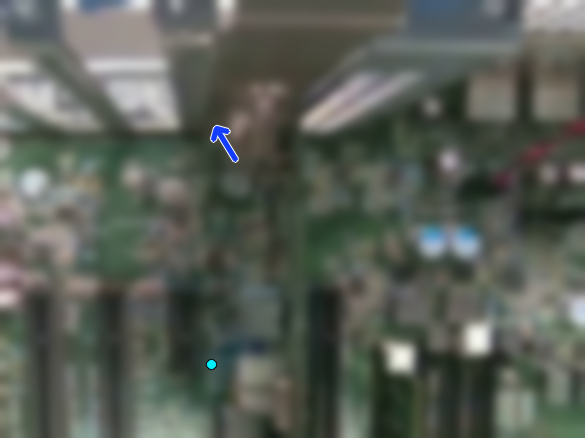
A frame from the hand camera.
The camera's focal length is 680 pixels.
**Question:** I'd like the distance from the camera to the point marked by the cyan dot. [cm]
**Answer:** 19.8

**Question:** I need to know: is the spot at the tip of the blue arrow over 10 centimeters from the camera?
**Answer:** Yes.

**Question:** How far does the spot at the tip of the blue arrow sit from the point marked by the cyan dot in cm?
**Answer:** 6.9

